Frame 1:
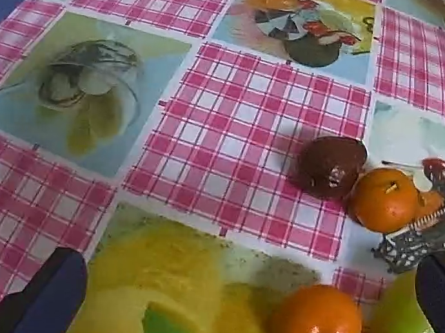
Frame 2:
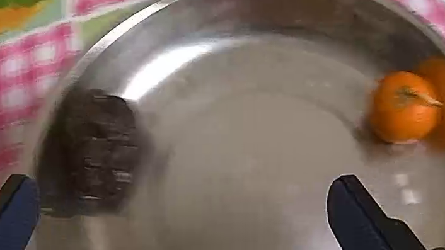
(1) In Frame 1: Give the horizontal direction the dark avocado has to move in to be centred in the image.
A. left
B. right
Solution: A. left
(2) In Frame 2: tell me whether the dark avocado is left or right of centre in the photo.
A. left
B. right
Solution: A. left
